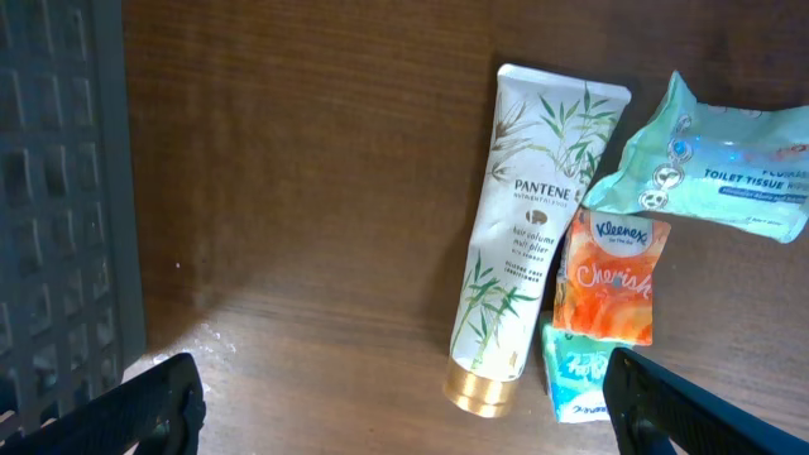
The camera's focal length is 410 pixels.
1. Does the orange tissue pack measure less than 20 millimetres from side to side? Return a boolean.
False
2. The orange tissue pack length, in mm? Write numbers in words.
Seventy-four millimetres
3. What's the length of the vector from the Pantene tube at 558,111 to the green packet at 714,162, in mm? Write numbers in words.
Eighty-three millimetres
